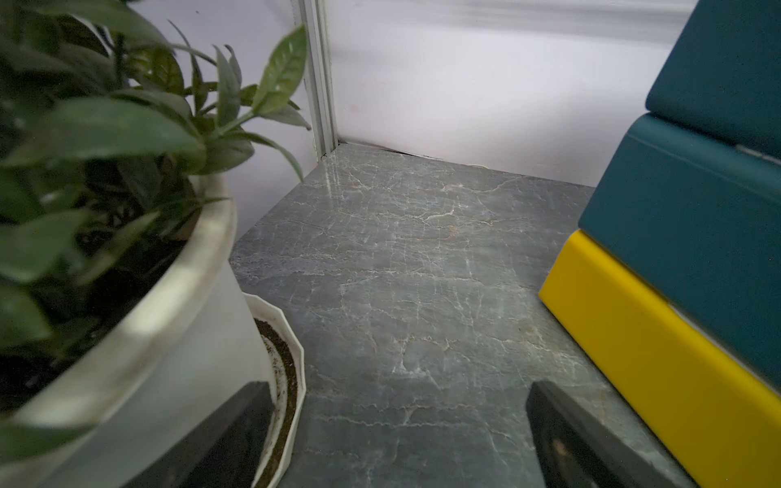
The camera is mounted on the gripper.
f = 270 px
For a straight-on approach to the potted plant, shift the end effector 6 cm to the left and 4 cm up.
